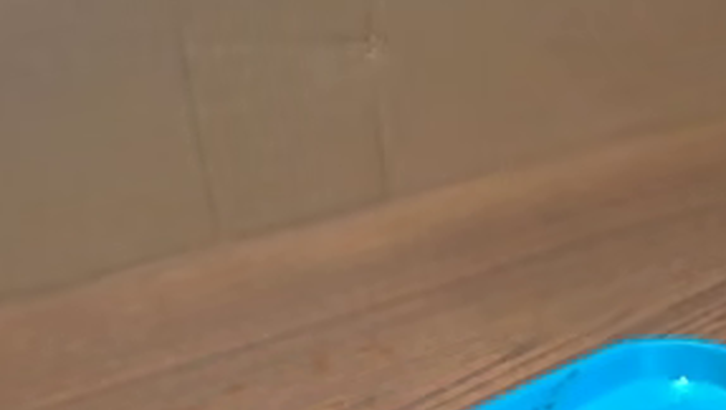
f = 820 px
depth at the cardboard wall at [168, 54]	59.9 cm
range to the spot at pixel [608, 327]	47.0 cm
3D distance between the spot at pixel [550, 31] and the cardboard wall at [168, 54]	32.2 cm
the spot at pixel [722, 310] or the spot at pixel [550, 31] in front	the spot at pixel [722, 310]
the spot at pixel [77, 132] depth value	58.7 cm
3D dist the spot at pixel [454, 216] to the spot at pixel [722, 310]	22.5 cm
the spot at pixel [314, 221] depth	66.5 cm
